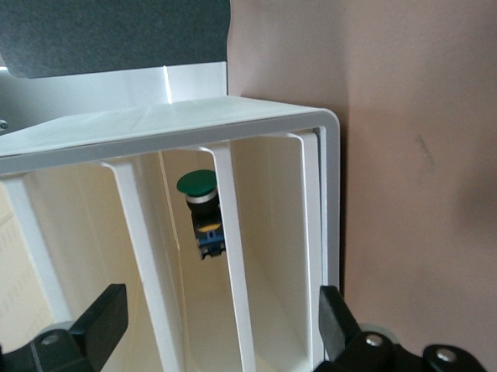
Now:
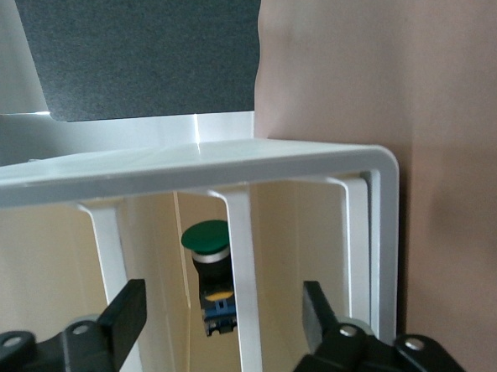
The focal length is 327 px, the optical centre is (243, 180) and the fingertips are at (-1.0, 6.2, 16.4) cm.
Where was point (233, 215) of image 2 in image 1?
[219, 166]
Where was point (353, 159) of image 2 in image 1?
[306, 119]
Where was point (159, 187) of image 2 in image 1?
[163, 146]
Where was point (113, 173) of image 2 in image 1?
[129, 138]
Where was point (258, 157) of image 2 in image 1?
[237, 121]
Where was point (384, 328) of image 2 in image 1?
[330, 258]
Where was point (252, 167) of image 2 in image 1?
[232, 128]
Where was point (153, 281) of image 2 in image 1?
[155, 220]
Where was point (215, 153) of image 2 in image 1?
[200, 116]
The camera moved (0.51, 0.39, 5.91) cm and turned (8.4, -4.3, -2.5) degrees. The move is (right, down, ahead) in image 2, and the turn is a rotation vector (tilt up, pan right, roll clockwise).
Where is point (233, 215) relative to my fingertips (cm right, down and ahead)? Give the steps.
In image 1: (219, 166)
Lens distortion: small
Corrected for the turn = (219, 166) rotated by (-8.4, 4.3, 2.5) degrees = (243, 214)
Disparity in x = 243 - 233 = 10 px
Pixels from centre = 243 - 243 = 0 px
Depth = (focal length * move right - pixels from centre * move ahead) / disparity = (327 * 0.51 - 0 * 5.91) / 10 = (166.77 - 0) / 10 = 166.77 / 10 = 16.7 cm
Right of the camera = (x - centre x) * depth / focal length = (233 - 243) * 16.7 / 327 = -0.5 cm
Down from the camera = (y - centre y) * depth / focal length = (215 - 180) * 16.7 / 327 = 1.8 cm
Offset = (right, down, depth) - fingertips = (-0.5, 1.8, 16.7) - (-1.0, 6.2, 16.4) = (0.5, -4.4, 0.3) cm
Is that point where the fingertips would close? no
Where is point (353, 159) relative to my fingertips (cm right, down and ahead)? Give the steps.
In image 1: (306, 119)
Lens distortion: small
Corrected for the turn = (306, 119) rotated by (-8.4, 4.3, 2.5) degrees = (332, 170)
Disparity in x = 332 - 353 = -21 px
Pixels from centre = 332 - 243 = 89 px
Depth = (focal length * move right - pixels from centre * move ahead) / disparity = (327 * 0.51 - 89 * 5.91) / (-21) = (166.77 - 525.99) / (-21) = -359.22 / (-21) = 17.1 cm
Right of the camera = (x - centre x) * depth / focal length = (353 - 243) * 17.1 / 327 = 5.8 cm
Down from the camera = (y - centre y) * depth / focal length = (159 - 180) * 17.1 / 327 = -1.1 cm
Offset = (right, down, depth) - fingertips = (5.8, -1.1, 17.1) - (-1.0, 6.2, 16.4) = (6.8, -7.3, 0.7) cm
Is that point where the fingertips would close? no
